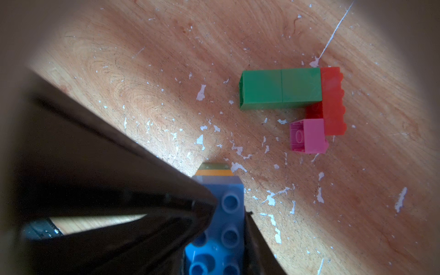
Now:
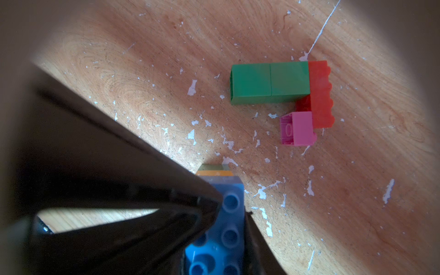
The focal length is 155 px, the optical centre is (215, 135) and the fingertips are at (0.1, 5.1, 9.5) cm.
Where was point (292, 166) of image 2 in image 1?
[302, 173]
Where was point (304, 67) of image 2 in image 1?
[316, 74]
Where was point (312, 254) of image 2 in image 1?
[322, 261]
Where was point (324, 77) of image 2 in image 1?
[336, 84]
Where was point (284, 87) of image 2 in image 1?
[295, 93]
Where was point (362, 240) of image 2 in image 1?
[373, 249]
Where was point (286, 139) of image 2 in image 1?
[296, 146]
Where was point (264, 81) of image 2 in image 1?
[276, 89]
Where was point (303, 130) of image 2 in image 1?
[315, 138]
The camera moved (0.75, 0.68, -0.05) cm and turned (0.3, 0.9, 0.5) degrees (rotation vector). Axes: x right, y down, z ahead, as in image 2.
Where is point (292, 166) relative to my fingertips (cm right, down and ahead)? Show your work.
In image 1: (302, 173)
Lens distortion: small
Corrected for the turn = (302, 173) rotated by (-0.3, -0.9, -0.5) degrees = (299, 173)
Parallax in x = 299 - 292 = 7 px, too small to triangulate
Depth ≈ 17.7 cm
Right of the camera = (x - centre x) * depth / focal length = (292 - 215) * 17.7 / 155 = 8.8 cm
Down from the camera = (y - centre y) * depth / focal length = (166 - 135) * 17.7 / 155 = 3.5 cm
From the fingertips = (right, down, depth) - fingertips = (8.8, 3.5, 17.7) - (0.1, 5.1, 9.5) = (8.7, -1.6, 8.2) cm
Between the fingers? no
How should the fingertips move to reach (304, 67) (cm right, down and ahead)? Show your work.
In image 1: (316, 74)
Lens distortion: small
Corrected for the turn = (316, 74) rotated by (-0.3, -0.9, -0.5) degrees = (312, 75)
Parallax in x = 312 - 304 = 8 px, too small to triangulate
Depth ≈ 15.3 cm
Right of the camera ≈ 8.8 cm
Down from the camera ≈ -6.2 cm
From the fingertips = (right, down, depth) - fingertips = (8.8, -6.2, 15.3) - (0.1, 5.1, 9.5) = (8.7, -11.3, 5.8) cm
Between the fingers? no
